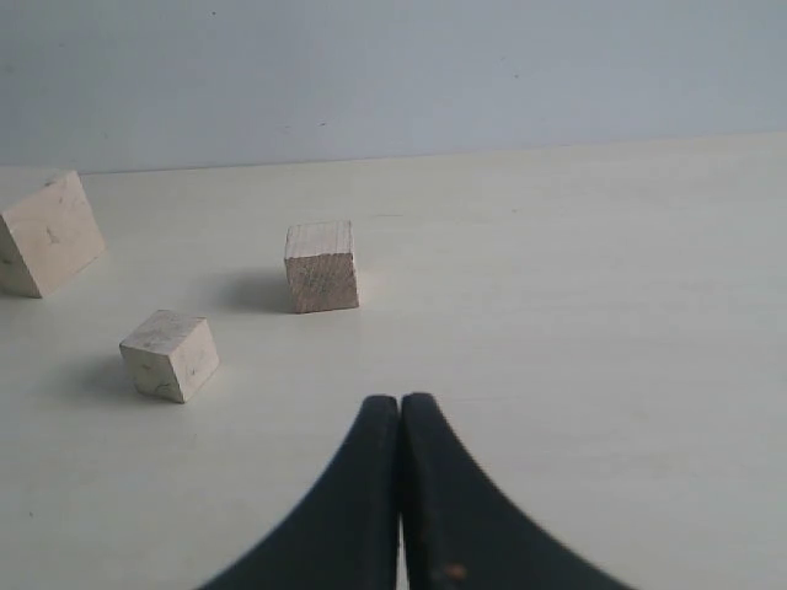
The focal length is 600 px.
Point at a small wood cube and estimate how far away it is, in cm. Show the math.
Position in the image: (170, 355)
Endpoints: (137, 389), (205, 320)
Size in the image = sqrt((205 - 137)^2 + (389 - 320)^2) = 97 px
Physical size: about 6.2 cm
Depth = focal length * physical size / size in the image = 600 * 6.2 / 97 = 38.4 cm
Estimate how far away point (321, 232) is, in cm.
45.6
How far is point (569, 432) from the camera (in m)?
0.343
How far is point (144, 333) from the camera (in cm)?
38.4
